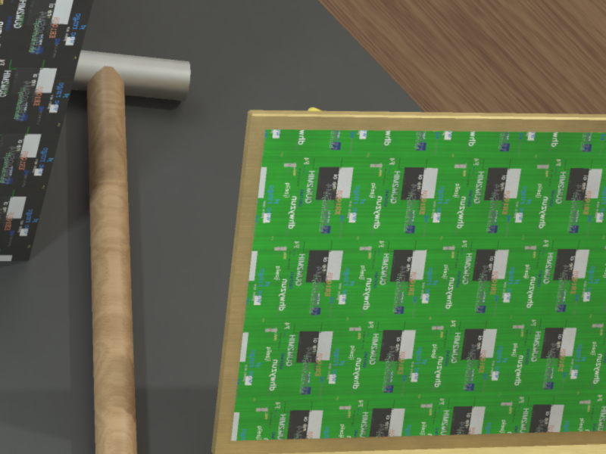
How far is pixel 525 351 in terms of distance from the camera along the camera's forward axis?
1575mm

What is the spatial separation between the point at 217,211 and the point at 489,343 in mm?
218

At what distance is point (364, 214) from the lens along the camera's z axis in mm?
1509

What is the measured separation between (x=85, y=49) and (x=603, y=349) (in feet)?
1.357

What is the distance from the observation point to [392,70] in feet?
8.967

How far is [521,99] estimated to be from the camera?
275.1 centimetres

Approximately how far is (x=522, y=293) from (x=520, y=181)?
0.074m

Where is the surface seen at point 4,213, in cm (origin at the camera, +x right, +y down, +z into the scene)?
(-18.2, -0.8, 157.4)

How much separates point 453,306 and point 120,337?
0.203m

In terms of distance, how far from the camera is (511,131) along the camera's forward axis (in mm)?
1515

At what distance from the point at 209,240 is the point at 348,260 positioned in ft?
0.554

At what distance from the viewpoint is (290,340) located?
1.528 meters

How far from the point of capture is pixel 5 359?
61.70 inches

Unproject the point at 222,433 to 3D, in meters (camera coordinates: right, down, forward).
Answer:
(-0.048, 0.123, 1.540)

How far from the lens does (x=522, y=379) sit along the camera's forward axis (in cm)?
158.3

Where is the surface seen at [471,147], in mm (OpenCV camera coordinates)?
(99, -47, 1511)

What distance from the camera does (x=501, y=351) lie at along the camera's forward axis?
1571 millimetres

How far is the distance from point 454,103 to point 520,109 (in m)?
0.073
